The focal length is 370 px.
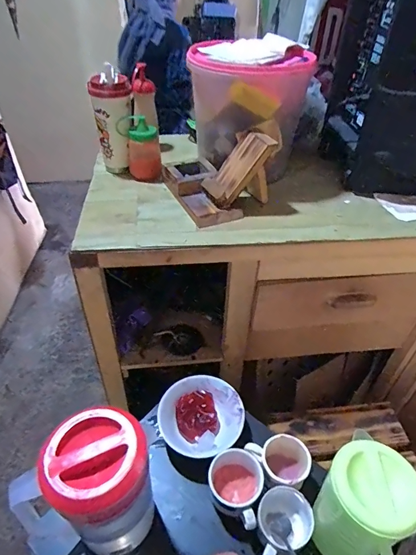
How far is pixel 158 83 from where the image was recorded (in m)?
1.654

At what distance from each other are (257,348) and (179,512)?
0.375m

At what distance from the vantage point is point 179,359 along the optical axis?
87.9 centimetres

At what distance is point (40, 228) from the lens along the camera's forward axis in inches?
92.23

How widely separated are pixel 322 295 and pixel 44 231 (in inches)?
82.65

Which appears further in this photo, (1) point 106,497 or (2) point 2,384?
(2) point 2,384

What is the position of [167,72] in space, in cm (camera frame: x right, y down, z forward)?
(-18.2, -91.4, 166.4)

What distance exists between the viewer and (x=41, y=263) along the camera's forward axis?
225.7 cm

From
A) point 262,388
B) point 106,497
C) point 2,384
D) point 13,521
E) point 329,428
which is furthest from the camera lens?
point 2,384

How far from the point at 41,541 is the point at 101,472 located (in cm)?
20.1

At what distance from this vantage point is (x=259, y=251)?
2.265 feet

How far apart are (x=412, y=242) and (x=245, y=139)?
1.217 ft

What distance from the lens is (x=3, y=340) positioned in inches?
71.05

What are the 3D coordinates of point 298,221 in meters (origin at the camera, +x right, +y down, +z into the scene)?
(0.175, -0.107, 0.720)

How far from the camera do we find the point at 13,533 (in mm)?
1271

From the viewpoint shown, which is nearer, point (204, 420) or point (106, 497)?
point (106, 497)

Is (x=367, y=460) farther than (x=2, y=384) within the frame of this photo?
No

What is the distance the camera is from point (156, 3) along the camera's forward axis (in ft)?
4.966

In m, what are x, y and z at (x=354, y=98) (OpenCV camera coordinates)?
(0.311, -0.380, 0.793)

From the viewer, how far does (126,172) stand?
2.891ft

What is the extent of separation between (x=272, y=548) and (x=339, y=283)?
47.7 cm

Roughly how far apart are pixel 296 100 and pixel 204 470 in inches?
28.15

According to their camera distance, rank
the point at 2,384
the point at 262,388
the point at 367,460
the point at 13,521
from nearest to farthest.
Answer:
the point at 367,460 < the point at 262,388 < the point at 13,521 < the point at 2,384
